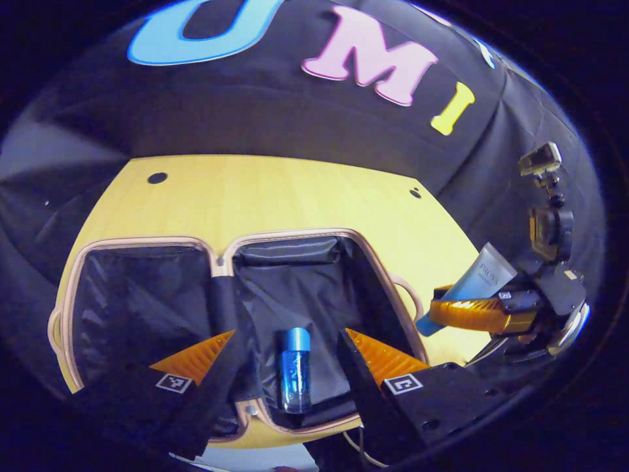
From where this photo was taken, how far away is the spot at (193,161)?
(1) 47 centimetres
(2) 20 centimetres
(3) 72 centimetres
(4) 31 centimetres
1
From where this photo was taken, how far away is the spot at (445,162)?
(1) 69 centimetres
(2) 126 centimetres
1
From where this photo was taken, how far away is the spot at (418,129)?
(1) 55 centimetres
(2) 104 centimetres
1
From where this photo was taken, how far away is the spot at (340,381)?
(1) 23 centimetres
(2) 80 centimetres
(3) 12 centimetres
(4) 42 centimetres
1
